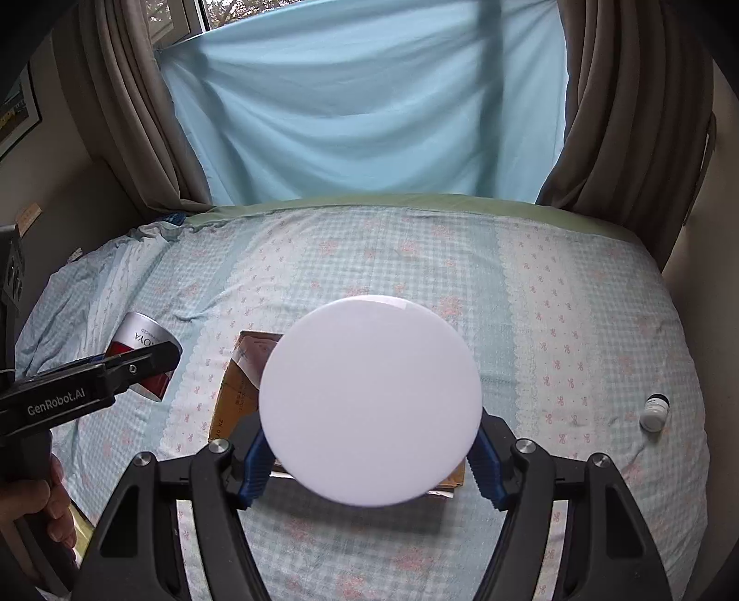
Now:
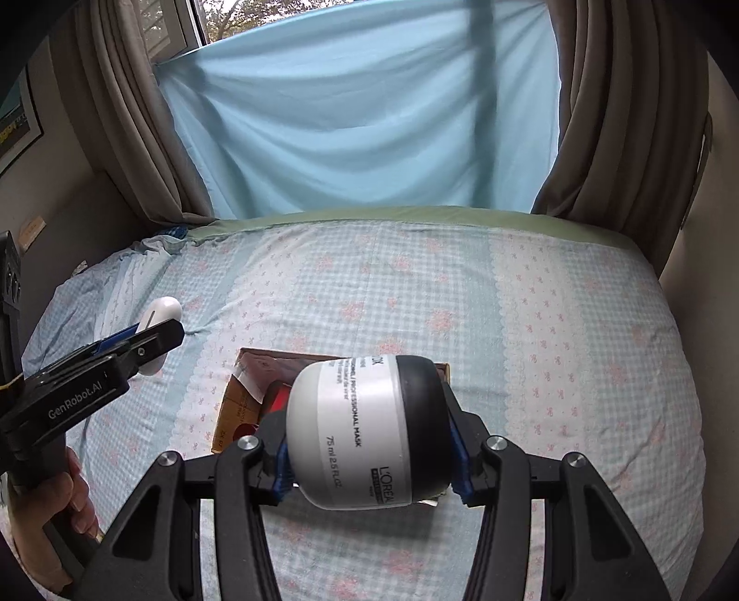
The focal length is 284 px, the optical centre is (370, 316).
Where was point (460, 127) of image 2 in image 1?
[466, 117]
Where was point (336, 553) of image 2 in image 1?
[341, 550]
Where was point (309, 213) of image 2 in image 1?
[311, 199]
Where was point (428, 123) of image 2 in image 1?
[434, 112]
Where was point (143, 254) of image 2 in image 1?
[140, 240]
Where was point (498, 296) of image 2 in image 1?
[506, 283]
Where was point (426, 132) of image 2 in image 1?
[431, 121]
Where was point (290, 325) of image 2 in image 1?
[292, 310]
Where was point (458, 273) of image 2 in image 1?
[466, 260]
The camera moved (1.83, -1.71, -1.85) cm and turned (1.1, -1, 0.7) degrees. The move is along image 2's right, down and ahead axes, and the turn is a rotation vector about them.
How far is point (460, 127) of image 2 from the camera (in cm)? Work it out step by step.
Same point in image 1: (466, 117)
Lens distortion: too large to triangulate
Estimated depth ~ 66.2 cm
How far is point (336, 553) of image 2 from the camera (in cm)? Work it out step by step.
Same point in image 1: (341, 550)
Lens distortion: too large to triangulate
Estimated depth ~ 29.6 cm
